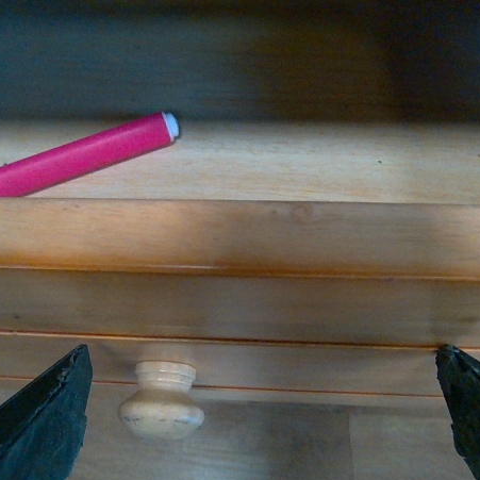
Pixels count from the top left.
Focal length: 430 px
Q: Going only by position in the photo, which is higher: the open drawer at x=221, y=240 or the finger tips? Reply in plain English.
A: The open drawer at x=221, y=240 is higher in the photo.
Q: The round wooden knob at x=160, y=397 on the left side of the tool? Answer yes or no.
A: yes
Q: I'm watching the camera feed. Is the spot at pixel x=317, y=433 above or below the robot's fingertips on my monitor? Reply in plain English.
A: In the picture, the spot at pixel x=317, y=433 is below the robot's fingertips.
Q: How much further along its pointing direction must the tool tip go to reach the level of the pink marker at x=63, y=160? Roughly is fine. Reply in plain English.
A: The remaining forward travel before the fingers are even with the pink marker at x=63, y=160 is 0.10 m.
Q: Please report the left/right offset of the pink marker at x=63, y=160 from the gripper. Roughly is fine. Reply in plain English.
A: The left-right offset of the pink marker at x=63, y=160 with respect to the end effector is 0.07 m left.
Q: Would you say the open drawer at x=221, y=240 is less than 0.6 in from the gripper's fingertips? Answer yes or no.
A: no
